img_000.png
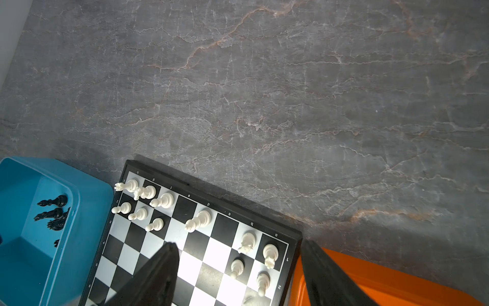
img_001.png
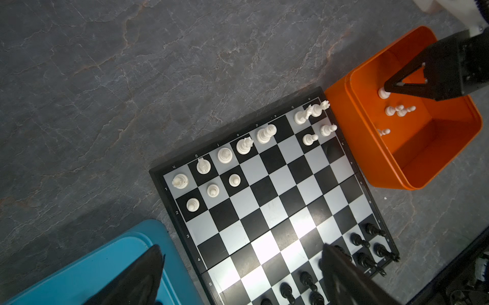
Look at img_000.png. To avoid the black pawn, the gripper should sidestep right.
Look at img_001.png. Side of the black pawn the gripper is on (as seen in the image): left
